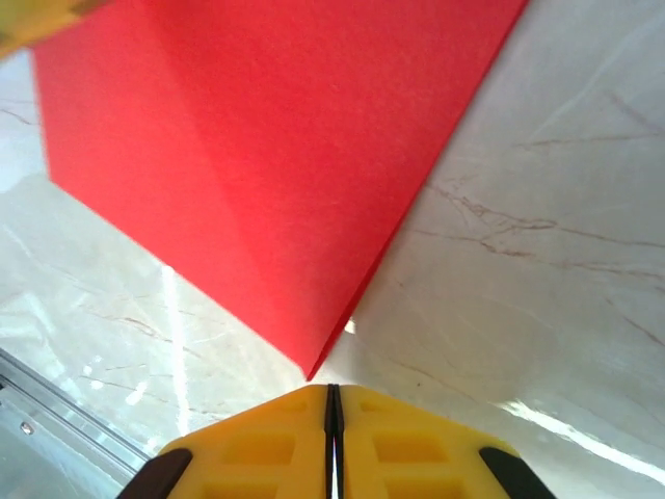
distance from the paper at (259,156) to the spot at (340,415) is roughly 5.1 cm
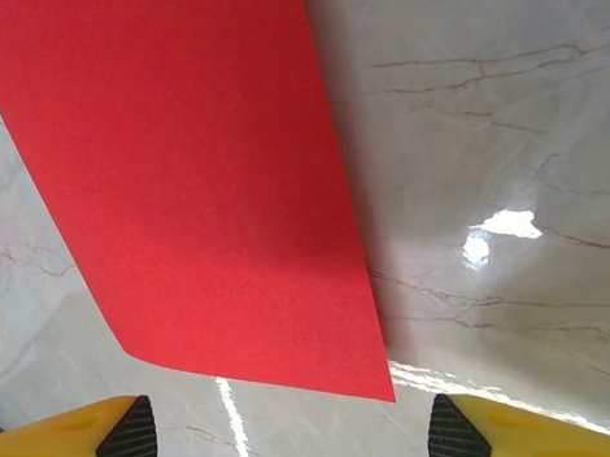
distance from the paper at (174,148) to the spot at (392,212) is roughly 5.0 cm
